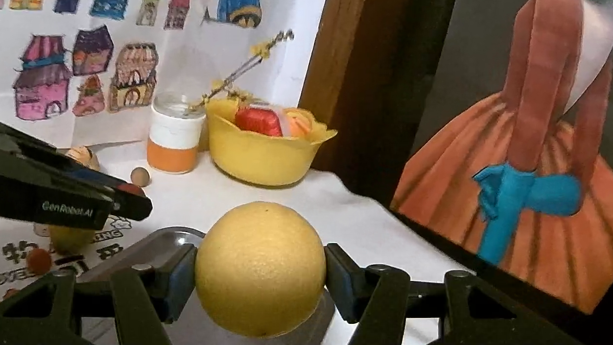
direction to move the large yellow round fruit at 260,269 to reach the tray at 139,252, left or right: left
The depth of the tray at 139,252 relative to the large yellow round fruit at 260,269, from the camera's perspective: farther.
